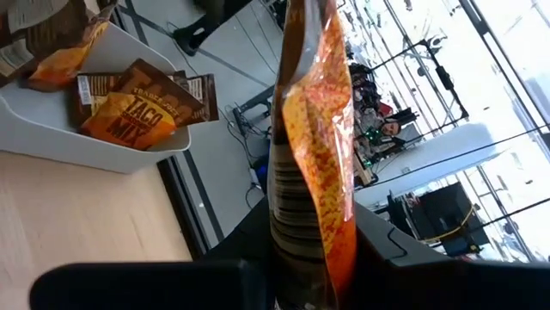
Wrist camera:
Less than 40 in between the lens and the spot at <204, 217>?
no
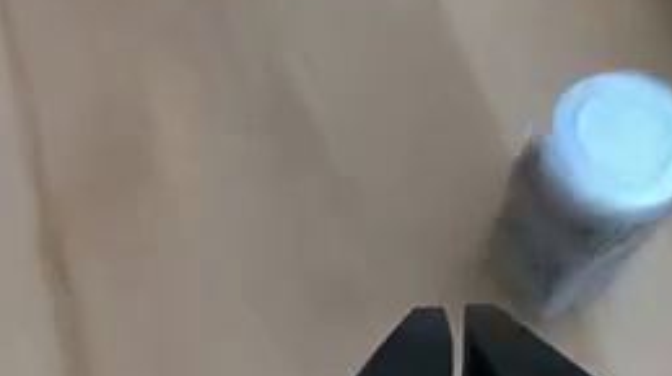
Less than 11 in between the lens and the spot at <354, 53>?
no
